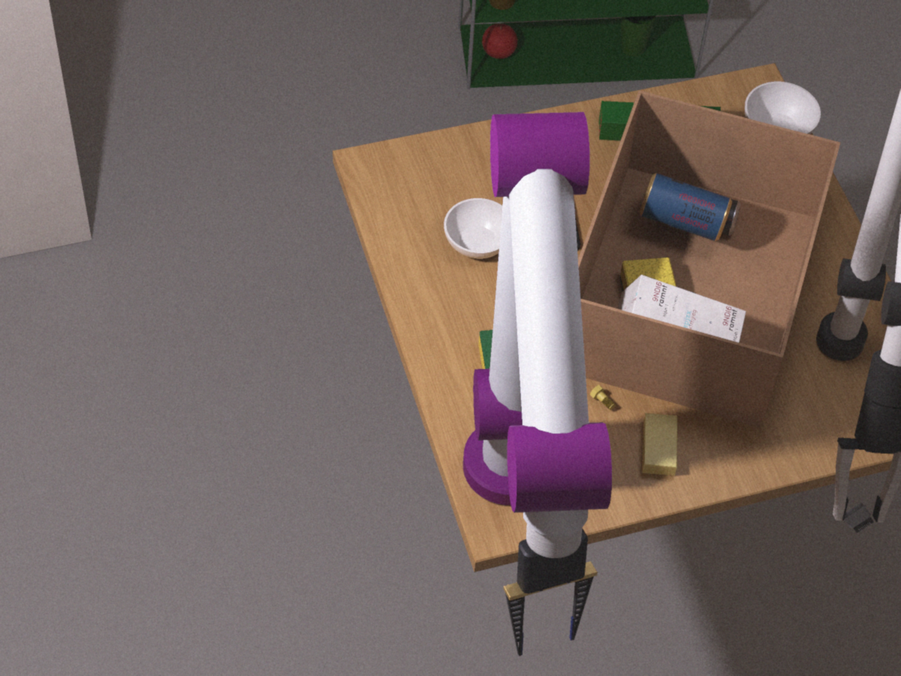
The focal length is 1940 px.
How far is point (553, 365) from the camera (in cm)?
206.6
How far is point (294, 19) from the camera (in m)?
4.44
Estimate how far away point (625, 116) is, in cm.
297.2
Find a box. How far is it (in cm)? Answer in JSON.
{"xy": [660, 444], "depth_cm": 264.7}
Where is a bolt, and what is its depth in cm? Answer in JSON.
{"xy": [602, 397], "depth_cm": 269.9}
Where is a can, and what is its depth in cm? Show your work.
Position in the image: (685, 206)
Edges: (645, 193), (725, 220)
Size in the image = √((725 - 645)² + (220 - 193)²) = 84 px
True size ≈ 12.1 cm
Distance from the camera = focal length × true size / size in the image = 1940 × 12.1 / 84 = 279.5 cm
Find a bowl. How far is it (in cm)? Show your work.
Position in the image: (783, 107)
Edges: (748, 95), (819, 114)
Size in the image = √((819 - 748)² + (114 - 95)²) = 73 px
True size ≈ 11.3 cm
Distance from the camera = focal length × true size / size in the image = 1940 × 11.3 / 73 = 300.3 cm
